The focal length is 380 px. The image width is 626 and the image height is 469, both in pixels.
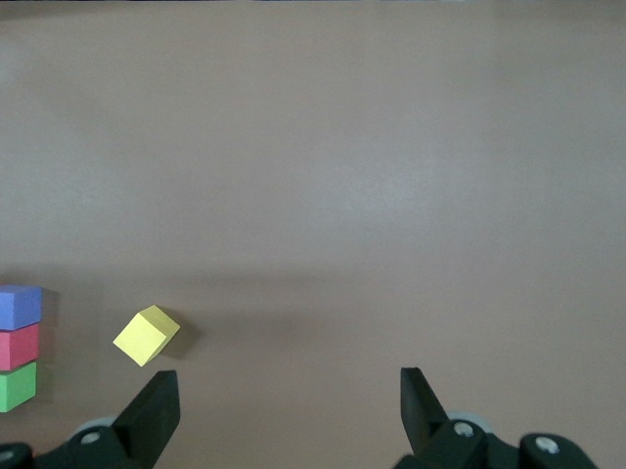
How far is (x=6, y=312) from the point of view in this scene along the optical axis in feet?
1.921

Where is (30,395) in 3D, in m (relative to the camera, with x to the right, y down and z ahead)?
(-0.485, 0.272, 0.640)

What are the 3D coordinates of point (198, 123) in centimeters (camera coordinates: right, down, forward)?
(-19.5, -18.7, 62.7)

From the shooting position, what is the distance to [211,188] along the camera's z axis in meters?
0.630

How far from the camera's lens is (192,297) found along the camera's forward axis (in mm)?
638

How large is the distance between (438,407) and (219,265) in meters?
0.553

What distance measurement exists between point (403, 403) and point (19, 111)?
77.9 centimetres

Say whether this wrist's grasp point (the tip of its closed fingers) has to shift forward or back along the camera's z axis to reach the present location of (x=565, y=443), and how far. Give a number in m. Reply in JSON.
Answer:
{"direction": "back", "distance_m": 0.068}

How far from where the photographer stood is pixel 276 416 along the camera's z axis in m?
0.639

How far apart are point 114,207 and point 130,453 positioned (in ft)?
1.995

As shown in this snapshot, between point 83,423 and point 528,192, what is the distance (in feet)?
2.787

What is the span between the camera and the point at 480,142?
61.0 cm

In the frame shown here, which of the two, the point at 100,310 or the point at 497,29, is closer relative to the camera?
the point at 497,29

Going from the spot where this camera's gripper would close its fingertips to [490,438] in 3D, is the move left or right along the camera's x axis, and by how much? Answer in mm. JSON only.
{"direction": "right", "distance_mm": 60}

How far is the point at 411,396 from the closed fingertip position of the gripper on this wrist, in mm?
54

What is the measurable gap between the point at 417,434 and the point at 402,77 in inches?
23.34

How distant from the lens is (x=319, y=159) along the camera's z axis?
2.038 ft

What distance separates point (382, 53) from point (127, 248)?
535 millimetres

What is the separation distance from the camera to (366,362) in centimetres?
63.0

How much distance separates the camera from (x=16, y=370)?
0.608m

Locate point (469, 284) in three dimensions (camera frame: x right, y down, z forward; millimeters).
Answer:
(253, 80, 618)

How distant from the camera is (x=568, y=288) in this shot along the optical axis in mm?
612

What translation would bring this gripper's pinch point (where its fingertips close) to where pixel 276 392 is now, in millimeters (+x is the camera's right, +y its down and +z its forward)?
(-55, 204, 474)
